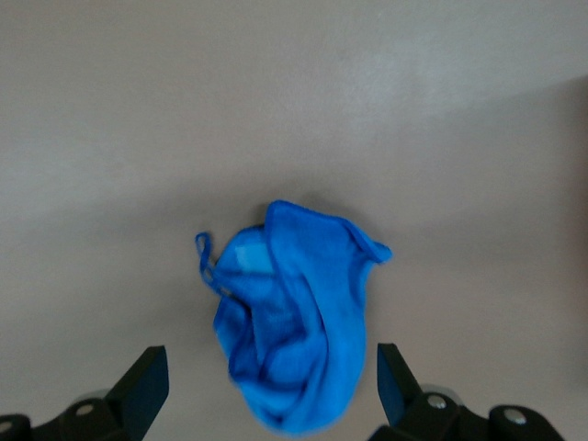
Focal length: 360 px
Please report the distance between the lens and the blue rag at pixel (295,322). Give it in m.
Answer:
Estimated at 0.264 metres.
Please report the distance between the lens and the spot at (73,275). Give it in m.
Answer:
Estimated at 0.275 metres.
Please report the distance between the lens and the spot at (359,168). Give it in m.
Answer:
Estimated at 0.257 metres.
Please report the distance between the lens and the spot at (156,55). Give it in m.
Answer:
Estimated at 0.242 metres.
Please report the distance between the lens and the spot at (144,232). Give it in m.
Answer:
Estimated at 0.268 metres.
Please report the distance between the lens and the spot at (263,300). Give it in m.
Answer:
Estimated at 0.265 metres.
please estimate depth for the spot at (480,324)
Give it in m.
Answer:
It's 0.280 metres away.
